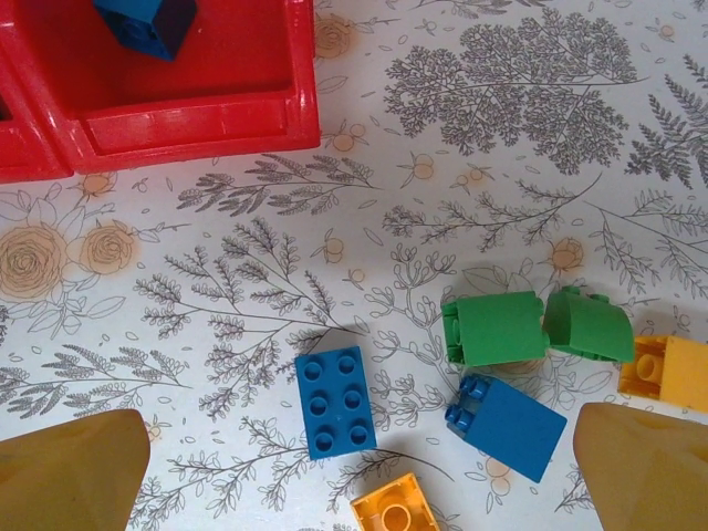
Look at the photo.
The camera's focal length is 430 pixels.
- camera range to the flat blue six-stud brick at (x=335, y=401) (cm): 20.2
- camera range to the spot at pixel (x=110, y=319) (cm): 22.2
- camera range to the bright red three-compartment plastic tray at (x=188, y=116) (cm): 19.9
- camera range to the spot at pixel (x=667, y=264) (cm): 24.1
